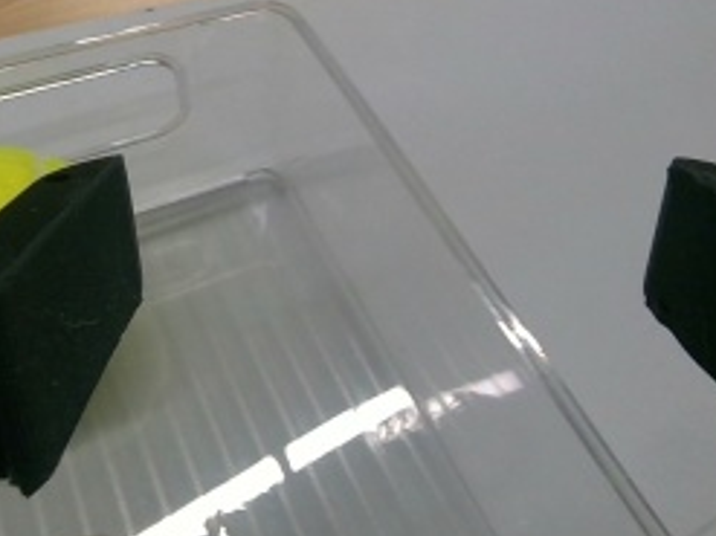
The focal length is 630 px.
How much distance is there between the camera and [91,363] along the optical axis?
0.275 ft

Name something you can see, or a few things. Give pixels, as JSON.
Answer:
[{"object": "clear plastic tray", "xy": [421, 259]}]

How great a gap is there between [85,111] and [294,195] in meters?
0.094

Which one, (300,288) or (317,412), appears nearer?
(317,412)

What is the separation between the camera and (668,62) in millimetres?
315

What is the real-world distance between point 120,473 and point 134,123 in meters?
0.139

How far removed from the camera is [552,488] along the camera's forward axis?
0.189 metres

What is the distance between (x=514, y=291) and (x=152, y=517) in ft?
0.455

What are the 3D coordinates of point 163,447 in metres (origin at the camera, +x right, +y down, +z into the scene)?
(-0.058, 0.053, 0.187)

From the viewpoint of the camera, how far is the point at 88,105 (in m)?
0.253

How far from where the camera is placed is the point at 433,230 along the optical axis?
0.775ft

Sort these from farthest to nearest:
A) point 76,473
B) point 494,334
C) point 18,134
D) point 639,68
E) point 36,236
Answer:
point 639,68 > point 18,134 > point 494,334 > point 76,473 > point 36,236

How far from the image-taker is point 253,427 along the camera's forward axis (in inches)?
7.60

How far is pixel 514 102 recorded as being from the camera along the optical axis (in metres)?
0.284

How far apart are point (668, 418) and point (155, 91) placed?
231 mm

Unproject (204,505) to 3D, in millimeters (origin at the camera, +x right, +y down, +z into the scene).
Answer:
(-44, 67, 179)

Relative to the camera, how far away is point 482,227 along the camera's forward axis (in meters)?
0.241
